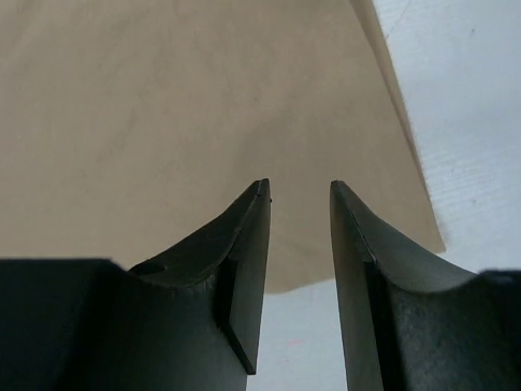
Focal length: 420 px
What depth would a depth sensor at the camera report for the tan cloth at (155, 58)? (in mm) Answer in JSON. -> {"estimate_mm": 259}
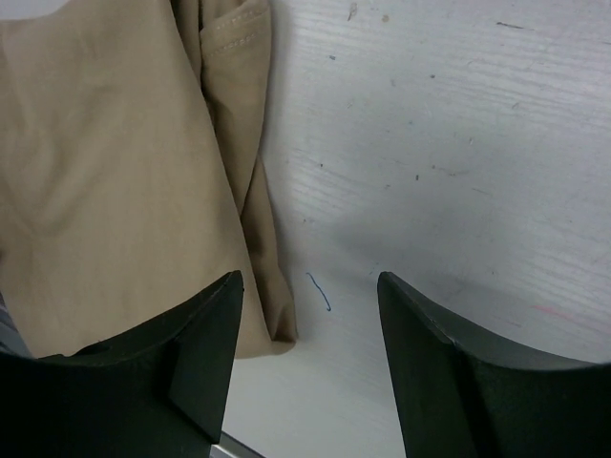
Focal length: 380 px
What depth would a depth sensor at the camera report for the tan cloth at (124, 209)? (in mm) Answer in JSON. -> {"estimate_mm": 226}
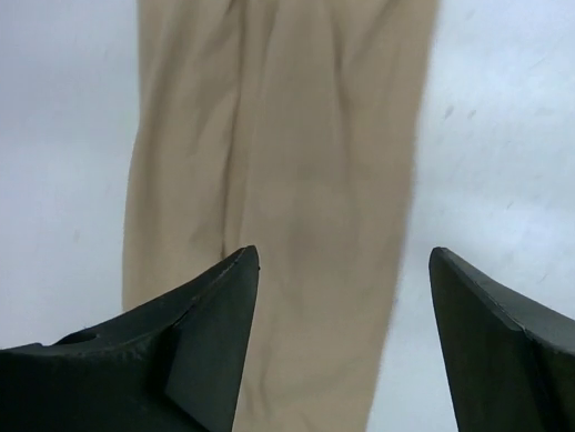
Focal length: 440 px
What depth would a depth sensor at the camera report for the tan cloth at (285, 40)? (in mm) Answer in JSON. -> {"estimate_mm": 297}
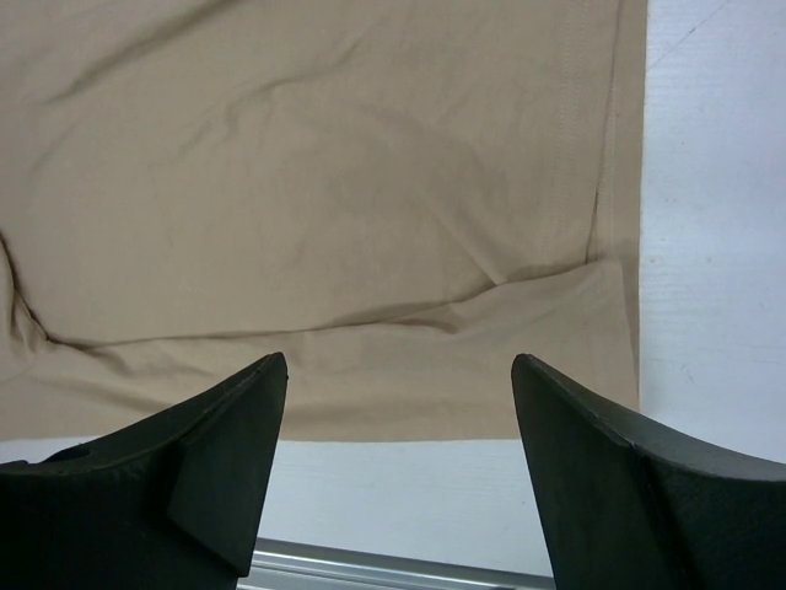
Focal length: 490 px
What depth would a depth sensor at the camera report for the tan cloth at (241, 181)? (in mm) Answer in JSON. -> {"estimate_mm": 290}
